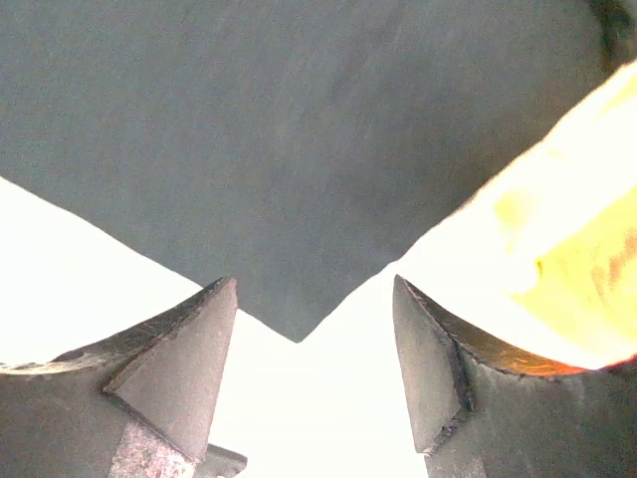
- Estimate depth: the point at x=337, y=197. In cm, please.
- 24.2 cm.
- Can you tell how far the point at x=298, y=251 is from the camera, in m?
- 0.262 m.
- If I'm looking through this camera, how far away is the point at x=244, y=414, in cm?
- 35.9 cm.
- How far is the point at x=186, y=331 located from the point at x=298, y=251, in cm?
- 16.9 cm.
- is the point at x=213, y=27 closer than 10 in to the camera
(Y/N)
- Y.
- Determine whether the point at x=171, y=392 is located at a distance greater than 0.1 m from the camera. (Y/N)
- N.
